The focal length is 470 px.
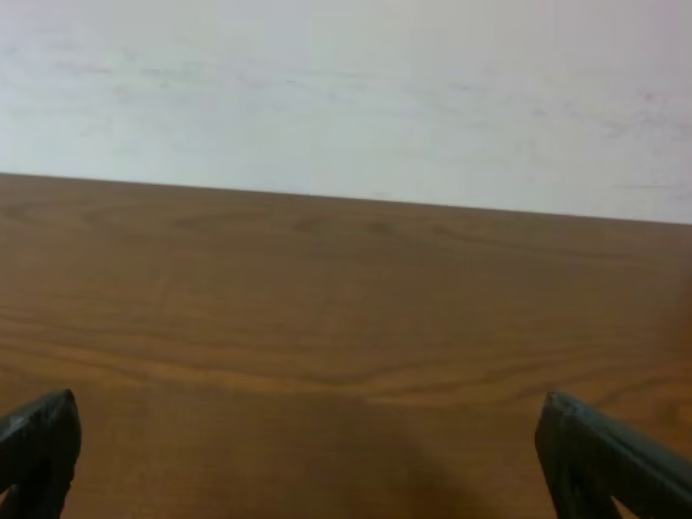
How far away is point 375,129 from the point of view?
22.18 inches

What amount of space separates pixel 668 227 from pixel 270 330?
560 millimetres

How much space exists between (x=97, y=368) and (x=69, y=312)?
0.075m

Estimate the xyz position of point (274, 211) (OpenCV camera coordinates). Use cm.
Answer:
(-8.6, -5.8, 55.4)

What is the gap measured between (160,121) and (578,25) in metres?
0.480

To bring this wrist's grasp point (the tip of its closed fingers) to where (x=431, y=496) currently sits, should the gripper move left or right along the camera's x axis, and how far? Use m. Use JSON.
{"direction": "right", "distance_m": 0.056}

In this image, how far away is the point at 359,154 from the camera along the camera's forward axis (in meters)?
0.578

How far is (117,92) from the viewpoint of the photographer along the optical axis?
20.77 inches

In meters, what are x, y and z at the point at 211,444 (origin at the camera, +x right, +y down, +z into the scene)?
(-0.082, 0.112, 0.276)

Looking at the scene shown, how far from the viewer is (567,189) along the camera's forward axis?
2.018 ft

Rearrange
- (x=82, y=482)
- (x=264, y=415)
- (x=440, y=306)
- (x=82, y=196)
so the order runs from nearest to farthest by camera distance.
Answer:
(x=82, y=482)
(x=264, y=415)
(x=440, y=306)
(x=82, y=196)

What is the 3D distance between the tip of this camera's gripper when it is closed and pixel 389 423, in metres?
0.229

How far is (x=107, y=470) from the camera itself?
25.2 cm

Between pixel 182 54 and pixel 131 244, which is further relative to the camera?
pixel 182 54

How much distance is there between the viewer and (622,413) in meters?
0.345

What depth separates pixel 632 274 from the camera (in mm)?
521

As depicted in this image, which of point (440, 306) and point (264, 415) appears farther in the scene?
point (440, 306)

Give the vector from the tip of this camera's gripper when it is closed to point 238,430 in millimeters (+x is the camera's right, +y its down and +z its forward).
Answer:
(-59, 72, 193)

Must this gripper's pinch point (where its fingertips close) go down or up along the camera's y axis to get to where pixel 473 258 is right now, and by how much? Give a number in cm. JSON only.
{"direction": "up", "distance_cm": 3.5}

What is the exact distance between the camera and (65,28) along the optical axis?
1.608 ft

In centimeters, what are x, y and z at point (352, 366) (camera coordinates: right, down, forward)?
(0.4, 7.9, 34.8)

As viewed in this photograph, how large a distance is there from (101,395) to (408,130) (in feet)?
1.421

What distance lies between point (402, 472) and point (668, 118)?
53.8cm

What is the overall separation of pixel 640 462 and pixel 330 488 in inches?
8.79

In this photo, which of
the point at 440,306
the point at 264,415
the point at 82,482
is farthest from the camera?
the point at 440,306

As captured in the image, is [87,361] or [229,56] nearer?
[87,361]

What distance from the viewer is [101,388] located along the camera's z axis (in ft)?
0.983
